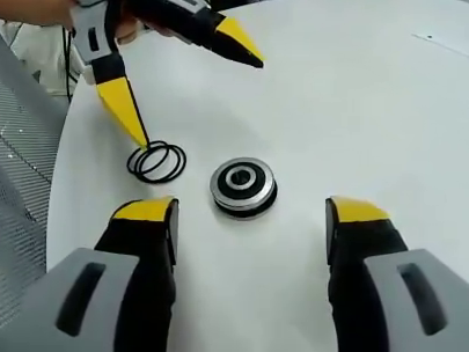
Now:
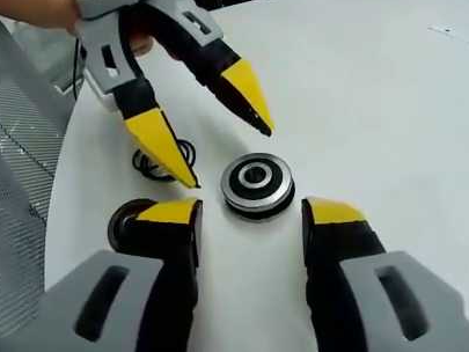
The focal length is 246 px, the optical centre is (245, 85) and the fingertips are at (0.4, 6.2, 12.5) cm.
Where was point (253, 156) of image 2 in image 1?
[239, 160]
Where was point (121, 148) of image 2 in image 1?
[116, 151]
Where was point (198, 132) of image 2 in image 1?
[189, 136]
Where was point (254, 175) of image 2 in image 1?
[239, 177]
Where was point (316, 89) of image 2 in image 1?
[300, 95]
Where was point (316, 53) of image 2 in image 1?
[301, 60]
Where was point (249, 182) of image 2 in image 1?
[235, 184]
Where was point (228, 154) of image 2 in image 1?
[217, 158]
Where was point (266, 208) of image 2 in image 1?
[250, 207]
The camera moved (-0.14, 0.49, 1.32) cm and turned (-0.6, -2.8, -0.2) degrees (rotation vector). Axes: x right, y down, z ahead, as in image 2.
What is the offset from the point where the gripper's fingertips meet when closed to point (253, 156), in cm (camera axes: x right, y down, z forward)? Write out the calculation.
Match in image 1: (239, 160)
Lens distortion: small
With the camera's turn undone = (239, 160) rotated by (0.6, 2.8, 0.2) degrees = (251, 157)
Shift in x = 251 - 253 = -2 px, too small to triangulate
Estimated depth ≈ 15.4 cm
Right of the camera ≈ 0.5 cm
Down from the camera ≈ 4.6 cm
From the fingertips = (right, down, depth) - fingertips = (0.5, 4.6, 15.4) - (0.4, 6.2, 12.5) = (0.1, -1.6, 2.9) cm
Between the fingers? no
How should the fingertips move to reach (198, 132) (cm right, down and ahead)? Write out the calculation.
Match in image 1: (189, 136)
Lens distortion: small
With the camera's turn undone = (189, 136) rotated by (0.6, 2.8, 0.2) degrees = (201, 133)
Shift in x = 201 - 198 = 3 px, too small to triangulate
Estimated depth ≈ 21.3 cm
Right of the camera = (x - centre x) · depth / focal length = (198 - 245) · 21.3 / 246 = -4.1 cm
Down from the camera = (y - centre y) · depth / focal length = (132 - 85) · 21.3 / 246 = 4.1 cm
From the fingertips = (right, down, depth) - fingertips = (-4.1, 4.1, 21.3) - (0.4, 6.2, 12.5) = (-4.5, -2.1, 8.8) cm
Between the fingers? no
